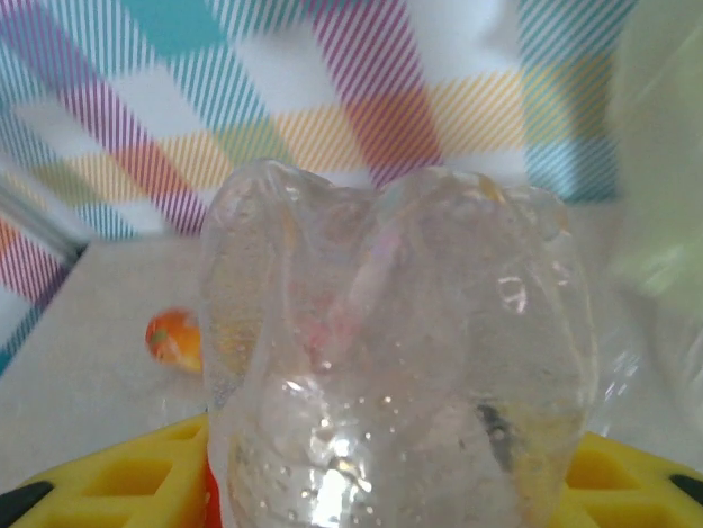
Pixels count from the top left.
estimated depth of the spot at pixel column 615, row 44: 362 millimetres
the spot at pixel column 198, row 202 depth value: 641 millimetres
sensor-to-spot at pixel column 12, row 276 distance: 722 millimetres
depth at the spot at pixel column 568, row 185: 483 millimetres
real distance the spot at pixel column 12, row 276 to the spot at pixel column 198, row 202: 366 millimetres
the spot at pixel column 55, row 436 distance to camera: 535 millimetres
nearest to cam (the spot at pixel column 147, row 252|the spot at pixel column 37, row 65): the spot at pixel column 37, row 65
